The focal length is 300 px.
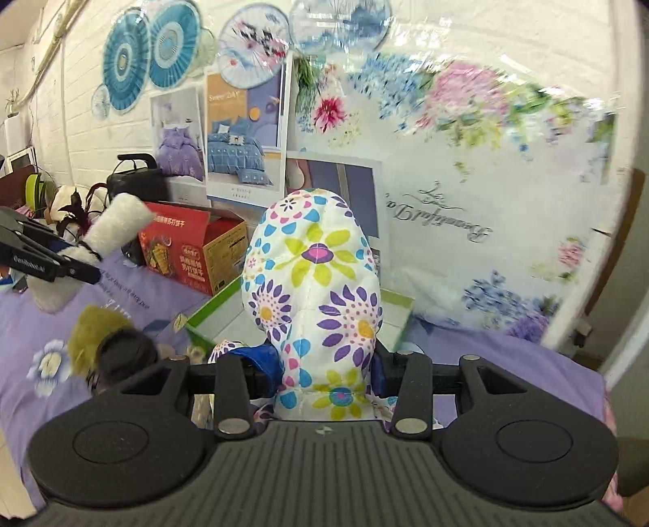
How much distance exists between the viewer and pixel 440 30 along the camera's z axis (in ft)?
0.939

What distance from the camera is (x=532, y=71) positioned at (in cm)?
25.1

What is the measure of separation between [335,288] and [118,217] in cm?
28.4

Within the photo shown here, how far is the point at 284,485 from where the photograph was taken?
0.040 meters

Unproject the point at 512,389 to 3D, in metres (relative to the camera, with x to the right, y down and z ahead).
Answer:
(0.053, 0.035, 0.068)

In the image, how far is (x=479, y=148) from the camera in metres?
0.325

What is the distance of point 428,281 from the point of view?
0.451 meters

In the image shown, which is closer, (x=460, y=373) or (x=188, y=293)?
(x=460, y=373)

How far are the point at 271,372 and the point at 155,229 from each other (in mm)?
565

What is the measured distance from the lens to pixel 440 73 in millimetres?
309

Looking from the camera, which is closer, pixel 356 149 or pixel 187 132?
pixel 356 149

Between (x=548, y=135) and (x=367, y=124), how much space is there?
0.248m

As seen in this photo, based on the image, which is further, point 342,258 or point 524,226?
point 524,226

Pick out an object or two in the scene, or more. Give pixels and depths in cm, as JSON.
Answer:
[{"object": "purple floral bedspread", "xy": [506, 357], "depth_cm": 38.7}, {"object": "green box", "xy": [211, 312], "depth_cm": 44.1}]

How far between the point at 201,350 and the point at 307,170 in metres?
0.316

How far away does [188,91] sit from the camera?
19.88 inches

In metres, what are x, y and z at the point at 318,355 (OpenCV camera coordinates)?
(-0.002, 0.032, 0.105)

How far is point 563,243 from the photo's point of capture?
320 mm
